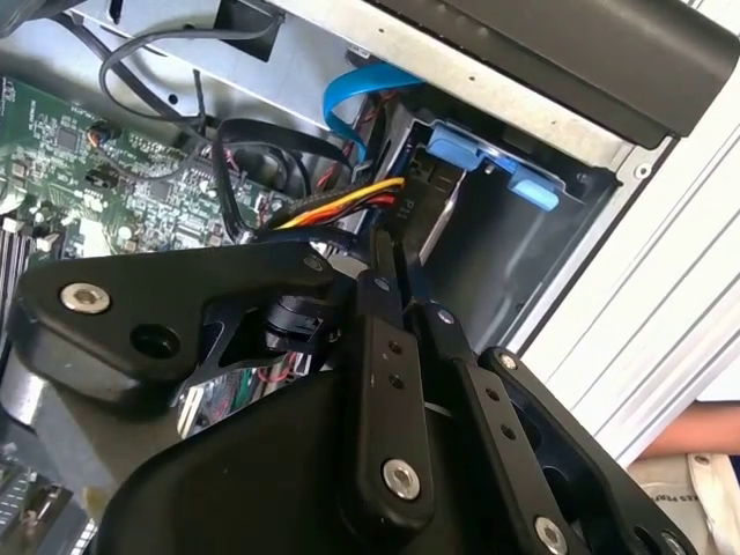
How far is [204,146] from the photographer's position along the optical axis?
0.272 metres

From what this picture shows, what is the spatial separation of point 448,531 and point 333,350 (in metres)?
0.048

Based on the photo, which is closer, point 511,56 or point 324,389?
point 324,389

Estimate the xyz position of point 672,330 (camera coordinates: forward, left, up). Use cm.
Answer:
(37.3, -24.9, -4.4)

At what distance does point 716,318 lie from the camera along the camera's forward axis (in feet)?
1.212

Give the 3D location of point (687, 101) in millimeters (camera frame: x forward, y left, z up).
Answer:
(131, -92, 51)

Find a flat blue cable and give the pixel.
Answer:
(348, 93)

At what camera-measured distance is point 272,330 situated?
10.6 centimetres

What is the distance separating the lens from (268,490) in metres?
0.062

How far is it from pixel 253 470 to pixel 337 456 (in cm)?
1.4

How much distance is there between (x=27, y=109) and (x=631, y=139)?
31.5 cm

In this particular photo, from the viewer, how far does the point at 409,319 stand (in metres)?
0.122

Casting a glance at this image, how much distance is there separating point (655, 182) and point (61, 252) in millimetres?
411

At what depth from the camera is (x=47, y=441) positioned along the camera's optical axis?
0.067 meters

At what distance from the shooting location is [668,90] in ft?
0.426

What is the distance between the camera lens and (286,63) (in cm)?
18.6

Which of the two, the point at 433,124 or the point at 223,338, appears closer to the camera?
the point at 223,338

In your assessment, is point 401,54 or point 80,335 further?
point 401,54
